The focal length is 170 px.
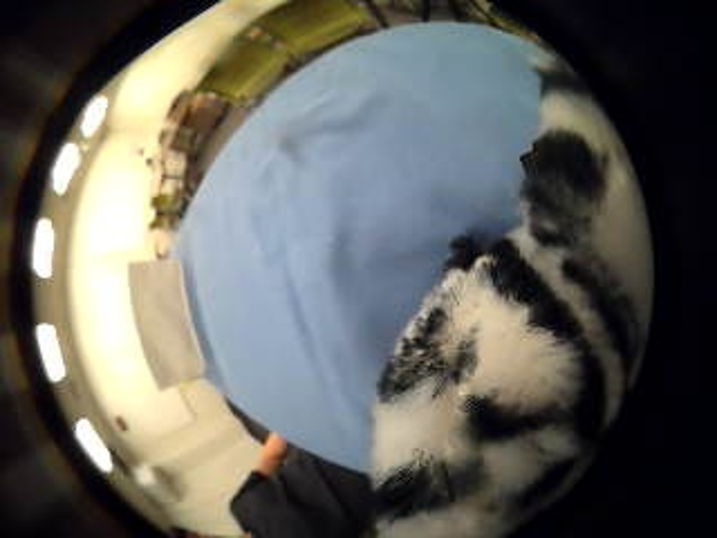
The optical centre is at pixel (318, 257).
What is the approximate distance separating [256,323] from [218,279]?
97 mm

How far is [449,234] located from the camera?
0.068 metres

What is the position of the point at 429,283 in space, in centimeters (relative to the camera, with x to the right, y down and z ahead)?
(5.3, 1.3, 7.5)

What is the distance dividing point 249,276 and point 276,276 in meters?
0.043

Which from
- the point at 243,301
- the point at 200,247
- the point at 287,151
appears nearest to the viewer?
the point at 287,151

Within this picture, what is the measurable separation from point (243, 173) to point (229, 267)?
111mm

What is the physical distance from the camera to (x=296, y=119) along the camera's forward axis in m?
0.123

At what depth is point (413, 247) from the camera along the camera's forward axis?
0.079 metres

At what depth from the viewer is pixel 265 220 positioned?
0.488ft

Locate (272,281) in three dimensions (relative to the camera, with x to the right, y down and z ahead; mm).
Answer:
(-40, 21, 146)

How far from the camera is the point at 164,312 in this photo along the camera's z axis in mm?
324

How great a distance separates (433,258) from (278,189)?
0.123m

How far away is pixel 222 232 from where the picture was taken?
203 millimetres

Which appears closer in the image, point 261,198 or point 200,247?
point 261,198

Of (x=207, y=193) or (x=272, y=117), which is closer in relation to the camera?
(x=272, y=117)

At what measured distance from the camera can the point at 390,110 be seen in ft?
0.254

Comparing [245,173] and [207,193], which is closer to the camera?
[245,173]

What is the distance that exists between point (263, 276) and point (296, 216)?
0.065 metres

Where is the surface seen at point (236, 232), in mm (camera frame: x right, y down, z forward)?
(-91, -28, 181)

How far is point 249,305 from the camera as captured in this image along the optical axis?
171mm

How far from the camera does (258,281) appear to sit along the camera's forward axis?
0.158 meters

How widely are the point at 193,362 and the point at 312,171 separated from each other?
509mm

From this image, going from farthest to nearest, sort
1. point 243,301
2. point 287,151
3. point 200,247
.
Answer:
1. point 200,247
2. point 243,301
3. point 287,151
